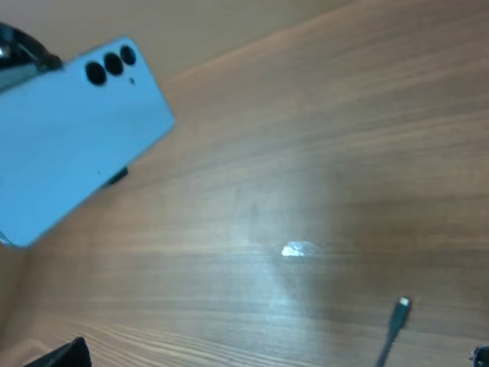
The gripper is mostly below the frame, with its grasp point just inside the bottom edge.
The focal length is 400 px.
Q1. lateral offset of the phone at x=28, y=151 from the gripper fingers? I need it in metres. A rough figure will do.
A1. left 0.14 m

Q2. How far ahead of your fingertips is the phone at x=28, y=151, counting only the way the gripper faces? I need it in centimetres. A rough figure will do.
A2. around 14 cm

